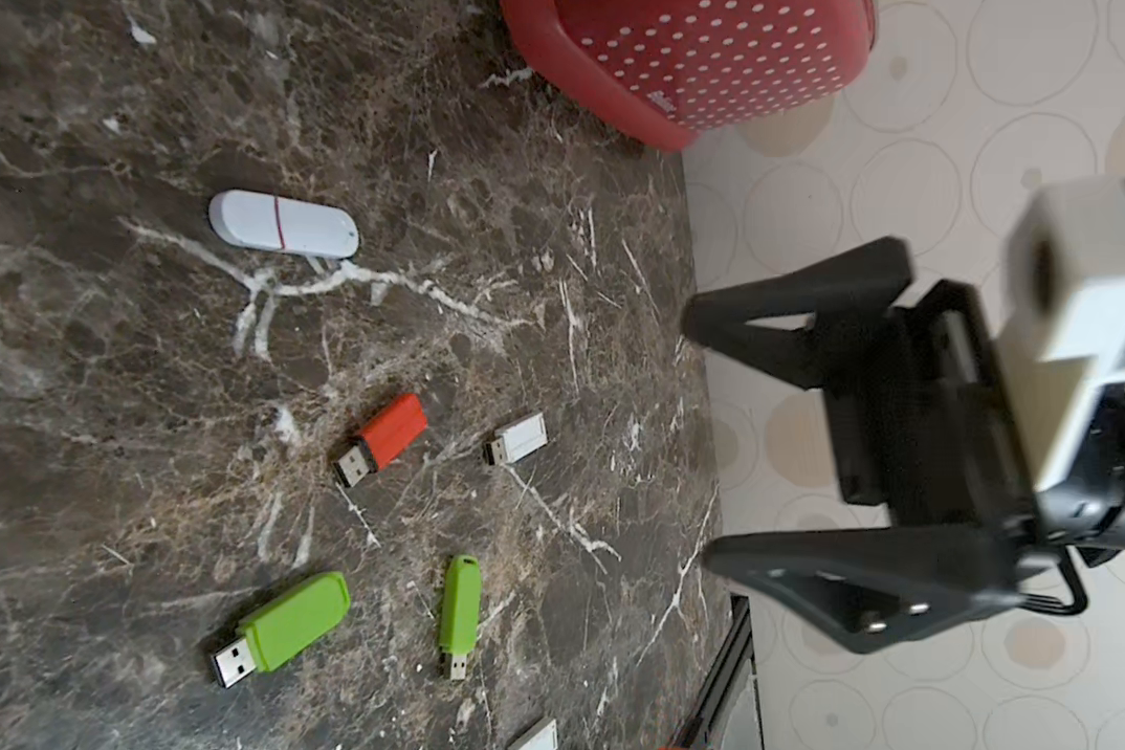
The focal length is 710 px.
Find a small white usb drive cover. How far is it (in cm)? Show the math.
Position in the image: (282, 224)
Opposite edges: (209, 212), (359, 237)
Size in pixels = √((359 - 209)² + (237 - 212)²) = 152 px
Real size ≈ 5.7 cm
Depth = focal length · real size / size in pixels = 710 · 5.7 / 152 = 26.6 cm
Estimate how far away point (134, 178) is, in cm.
21.5
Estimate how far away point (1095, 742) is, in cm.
77.6
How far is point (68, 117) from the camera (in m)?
0.199
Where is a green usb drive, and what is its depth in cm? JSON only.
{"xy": [310, 609], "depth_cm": 25.9}
